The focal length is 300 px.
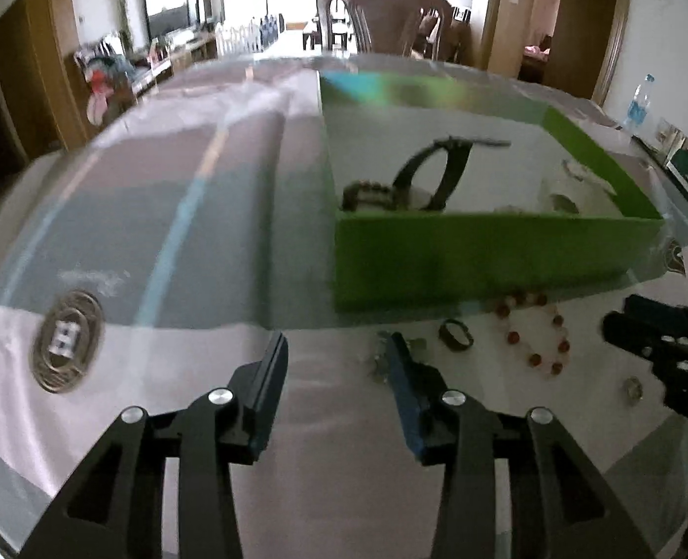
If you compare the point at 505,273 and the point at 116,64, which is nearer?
the point at 505,273

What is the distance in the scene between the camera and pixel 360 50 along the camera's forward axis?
30.81 inches

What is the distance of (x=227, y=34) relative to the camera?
3.078 metres

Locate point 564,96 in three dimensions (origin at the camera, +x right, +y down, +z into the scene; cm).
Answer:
(62.0, -49.1, 55.5)

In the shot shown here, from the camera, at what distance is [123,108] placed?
2063 mm

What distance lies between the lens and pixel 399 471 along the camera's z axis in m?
0.121

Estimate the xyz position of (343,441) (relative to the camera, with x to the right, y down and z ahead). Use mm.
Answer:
(0, 78, 130)

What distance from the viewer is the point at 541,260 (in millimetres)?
151

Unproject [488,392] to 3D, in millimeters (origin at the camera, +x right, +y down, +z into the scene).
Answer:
(79, 63, 145)

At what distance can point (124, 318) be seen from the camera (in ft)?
0.522

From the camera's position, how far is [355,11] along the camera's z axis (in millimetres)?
677

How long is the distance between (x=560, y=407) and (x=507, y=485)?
0.058 metres

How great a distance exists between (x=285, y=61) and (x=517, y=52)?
2.063 metres

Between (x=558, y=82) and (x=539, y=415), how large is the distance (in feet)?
11.607

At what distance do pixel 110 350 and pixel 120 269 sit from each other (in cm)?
6.8

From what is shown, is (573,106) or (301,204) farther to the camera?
(573,106)

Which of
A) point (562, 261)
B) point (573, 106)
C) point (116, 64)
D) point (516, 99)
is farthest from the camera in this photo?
point (116, 64)

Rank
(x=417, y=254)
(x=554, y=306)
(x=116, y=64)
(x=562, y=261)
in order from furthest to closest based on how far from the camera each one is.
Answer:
(x=116, y=64) > (x=554, y=306) > (x=562, y=261) > (x=417, y=254)

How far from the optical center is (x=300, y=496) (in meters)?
0.113

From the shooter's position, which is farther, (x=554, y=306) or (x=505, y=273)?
(x=554, y=306)

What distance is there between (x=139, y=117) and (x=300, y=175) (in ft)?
1.133

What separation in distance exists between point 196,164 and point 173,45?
421.2 cm

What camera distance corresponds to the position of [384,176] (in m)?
0.242
